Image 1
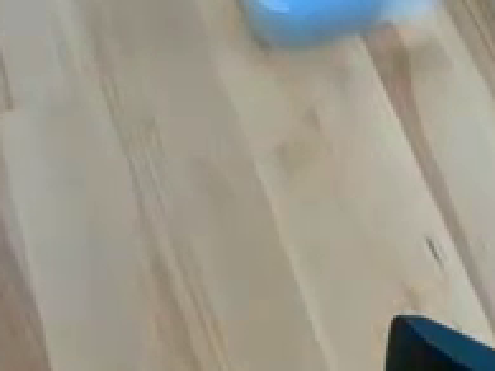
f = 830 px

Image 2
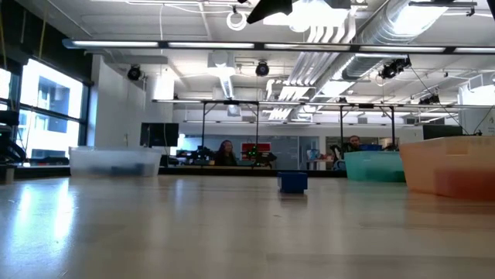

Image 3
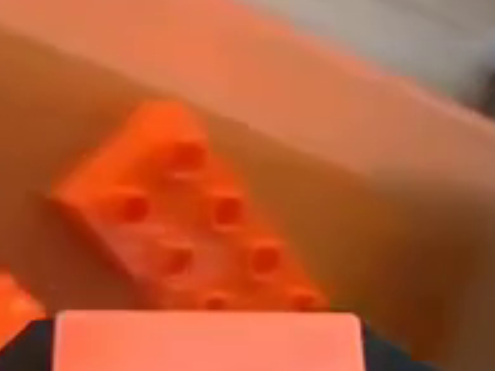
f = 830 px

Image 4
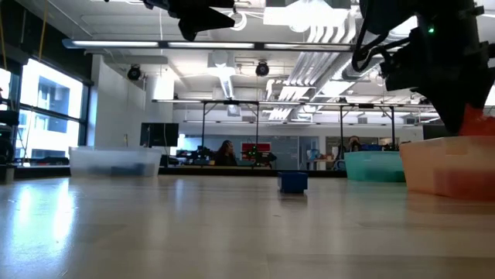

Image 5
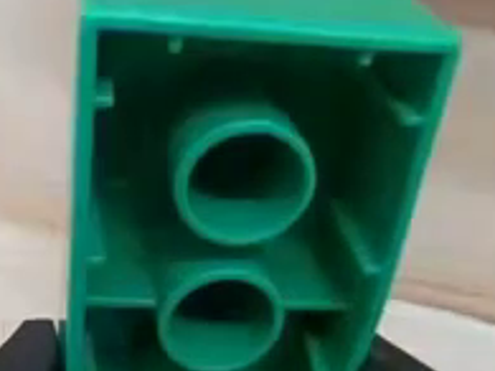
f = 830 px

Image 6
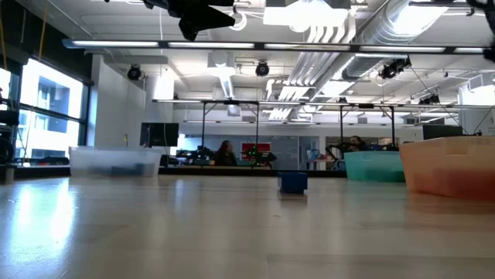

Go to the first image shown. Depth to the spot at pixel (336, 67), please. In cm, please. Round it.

That's 51 cm.

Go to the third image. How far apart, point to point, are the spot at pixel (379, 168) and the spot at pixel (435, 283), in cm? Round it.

4 cm or so.

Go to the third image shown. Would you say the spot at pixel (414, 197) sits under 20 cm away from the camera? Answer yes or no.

no

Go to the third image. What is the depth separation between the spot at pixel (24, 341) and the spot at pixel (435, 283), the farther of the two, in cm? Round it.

Roughly 15 cm.

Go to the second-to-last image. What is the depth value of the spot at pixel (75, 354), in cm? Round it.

Estimated at 8 cm.

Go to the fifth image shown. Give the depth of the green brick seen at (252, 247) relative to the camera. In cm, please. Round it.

The camera is 9 cm from the green brick seen at (252, 247).

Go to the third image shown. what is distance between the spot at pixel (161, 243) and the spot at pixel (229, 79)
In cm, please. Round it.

That's roughly 5 cm.

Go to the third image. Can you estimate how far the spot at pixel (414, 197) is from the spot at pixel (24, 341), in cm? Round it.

About 16 cm.

